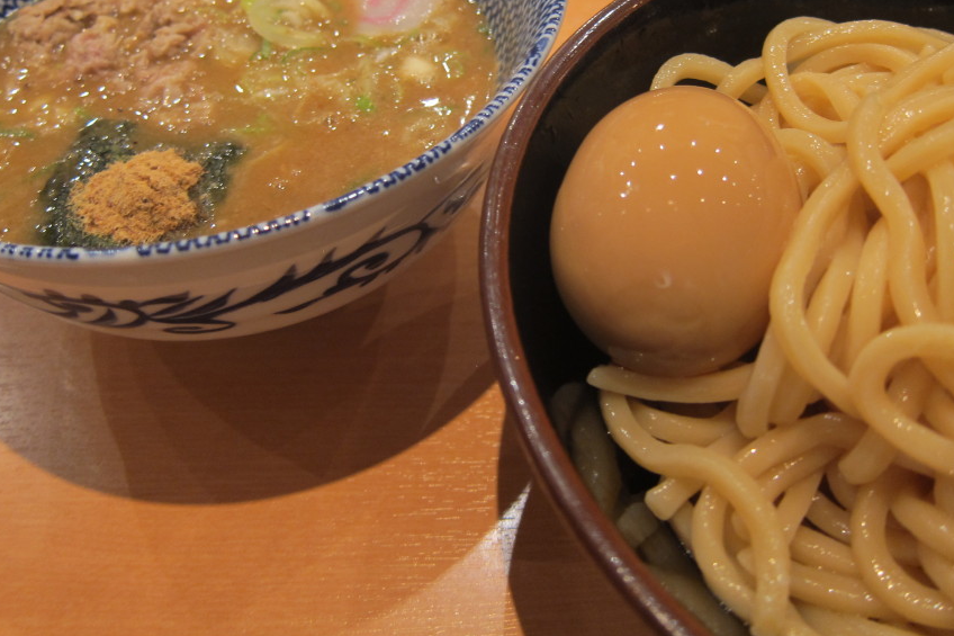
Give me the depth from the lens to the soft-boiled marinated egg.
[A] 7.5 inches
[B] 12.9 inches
[A] 7.5 inches
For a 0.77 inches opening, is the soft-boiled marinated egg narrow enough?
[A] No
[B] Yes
[A] No
